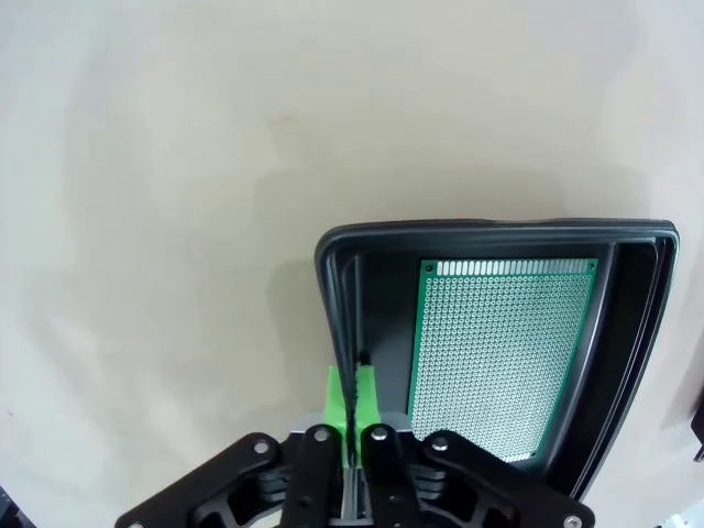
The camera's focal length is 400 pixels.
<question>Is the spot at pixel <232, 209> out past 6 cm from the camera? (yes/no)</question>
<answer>Yes.</answer>
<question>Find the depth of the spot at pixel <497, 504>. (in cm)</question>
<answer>Maybe 8.1 cm.</answer>
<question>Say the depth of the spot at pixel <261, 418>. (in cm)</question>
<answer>Approximately 17.4 cm.</answer>
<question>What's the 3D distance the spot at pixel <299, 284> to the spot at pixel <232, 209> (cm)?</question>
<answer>Looks like 3.7 cm.</answer>
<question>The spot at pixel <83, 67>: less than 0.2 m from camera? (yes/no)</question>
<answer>Yes.</answer>
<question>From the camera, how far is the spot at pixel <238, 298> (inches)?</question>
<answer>About 5.9 in.</answer>
